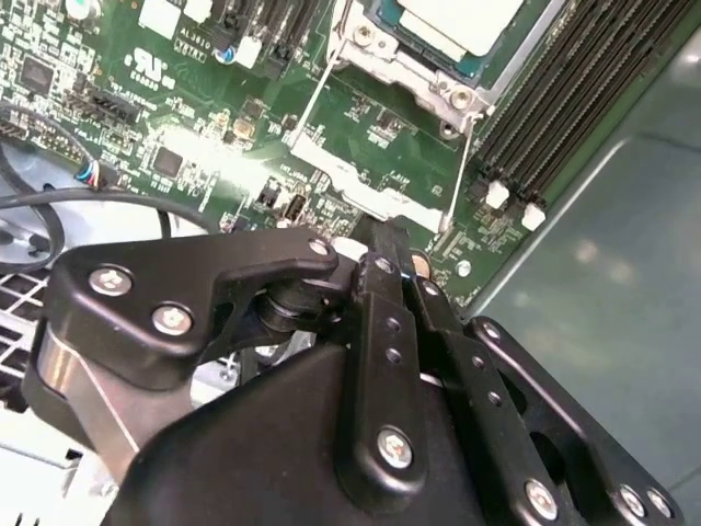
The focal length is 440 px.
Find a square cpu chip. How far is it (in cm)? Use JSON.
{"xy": [35, 76], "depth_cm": 17.5}
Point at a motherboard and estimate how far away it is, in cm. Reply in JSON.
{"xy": [441, 117], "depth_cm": 18.1}
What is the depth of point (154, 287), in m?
0.075
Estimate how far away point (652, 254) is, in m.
0.147
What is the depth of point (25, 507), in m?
0.170
